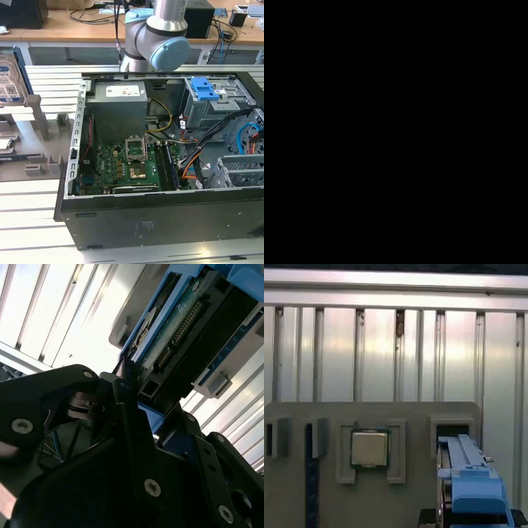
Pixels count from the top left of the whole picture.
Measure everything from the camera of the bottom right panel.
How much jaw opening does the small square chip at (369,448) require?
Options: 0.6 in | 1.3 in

1.3 in

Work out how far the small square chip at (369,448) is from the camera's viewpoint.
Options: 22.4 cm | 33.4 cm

33.4 cm

